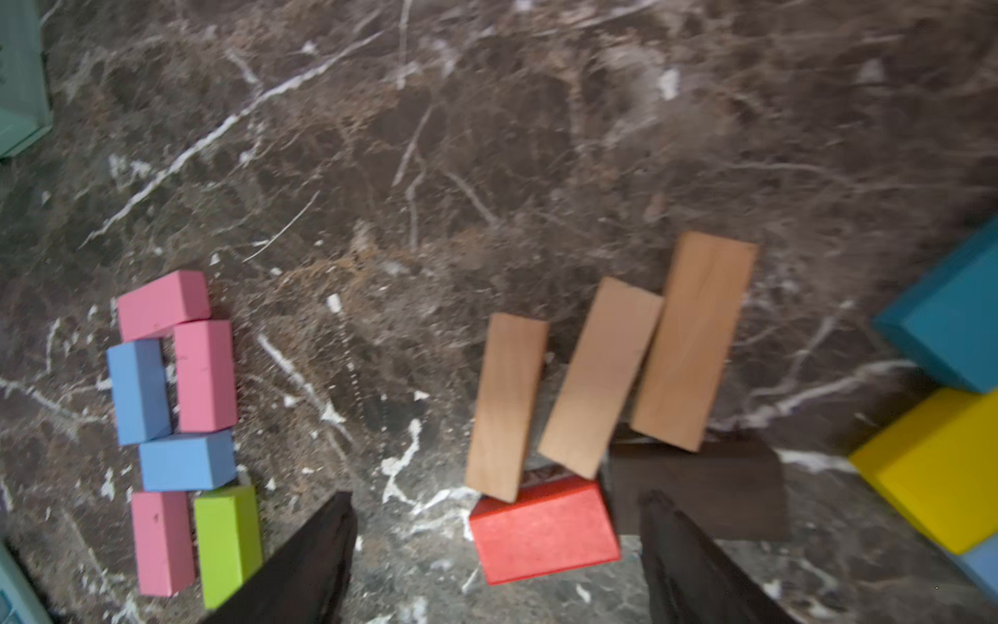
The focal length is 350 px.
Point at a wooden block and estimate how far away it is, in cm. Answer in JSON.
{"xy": [507, 404], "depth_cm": 15.3}
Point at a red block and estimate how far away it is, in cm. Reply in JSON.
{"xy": [541, 534], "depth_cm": 14.8}
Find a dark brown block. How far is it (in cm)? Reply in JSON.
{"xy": [718, 492], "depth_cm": 12.9}
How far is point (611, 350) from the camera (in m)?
0.140
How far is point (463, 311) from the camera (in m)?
0.173
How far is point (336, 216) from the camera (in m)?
0.195
